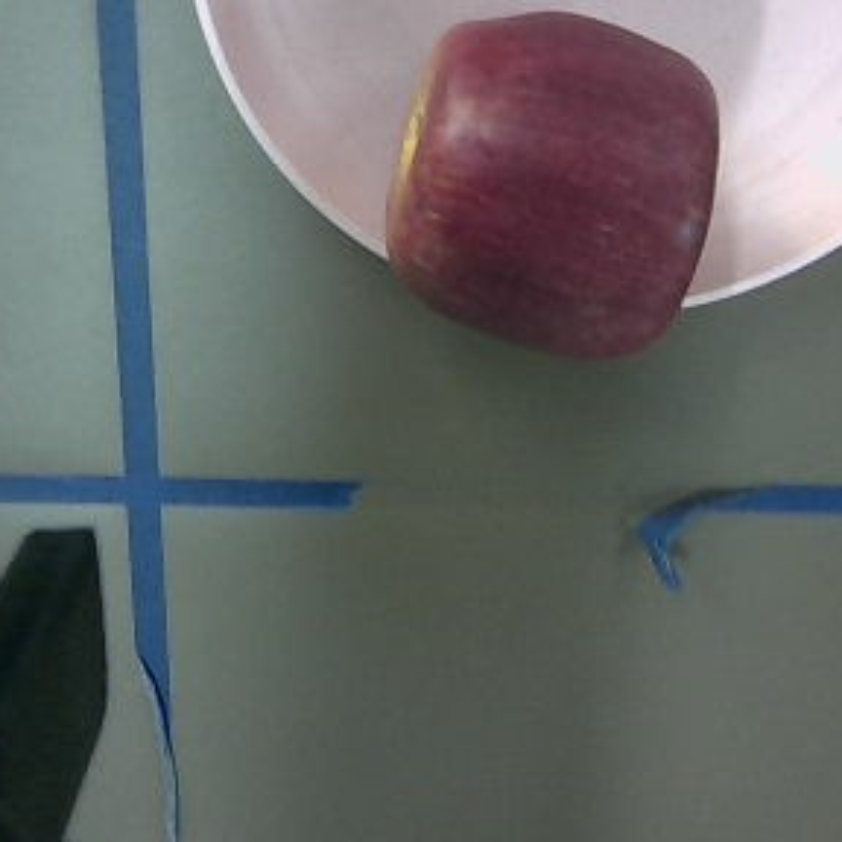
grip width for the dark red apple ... 0.07 m.
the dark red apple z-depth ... 0.28 m.
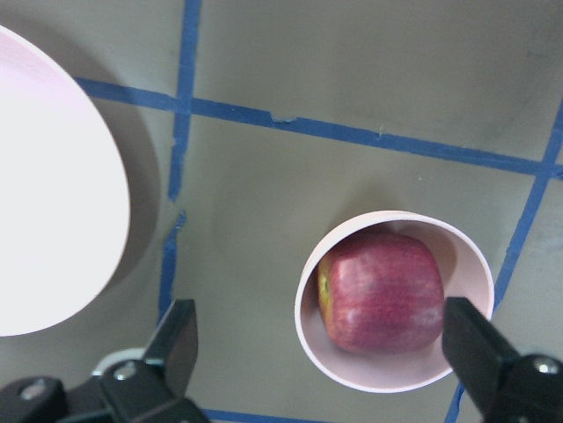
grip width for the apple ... 0.07 m.
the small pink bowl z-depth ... 0.26 m.
